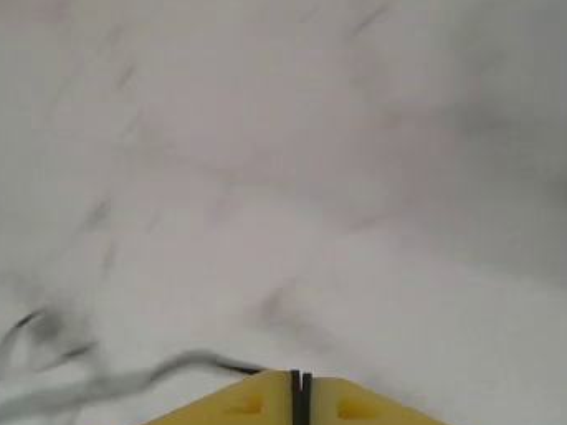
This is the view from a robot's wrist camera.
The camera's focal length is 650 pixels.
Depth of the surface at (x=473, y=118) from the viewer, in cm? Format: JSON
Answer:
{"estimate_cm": 18.6}
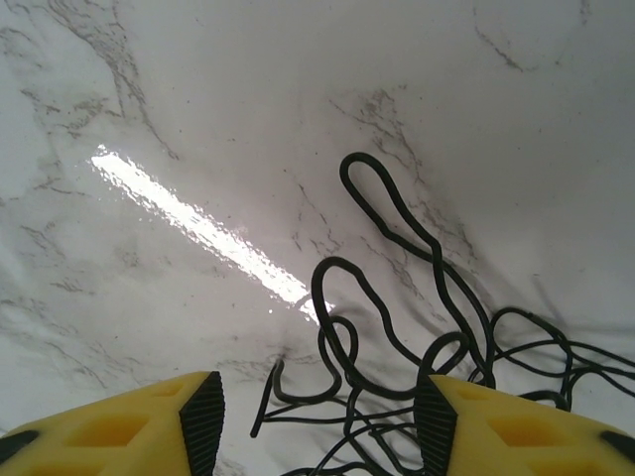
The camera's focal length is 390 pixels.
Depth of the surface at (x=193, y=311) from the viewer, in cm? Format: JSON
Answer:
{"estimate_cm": 15.2}
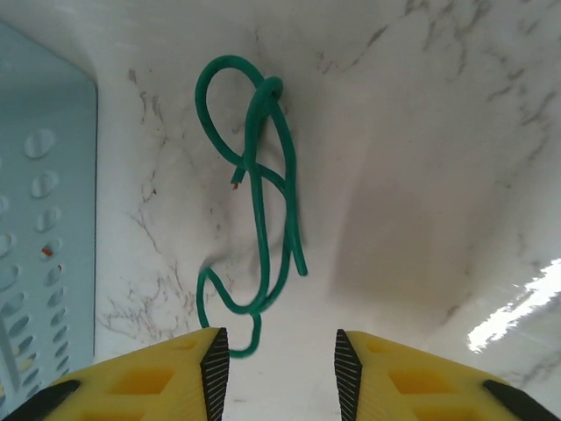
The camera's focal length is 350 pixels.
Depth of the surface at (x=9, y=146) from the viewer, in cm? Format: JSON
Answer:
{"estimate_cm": 8.5}
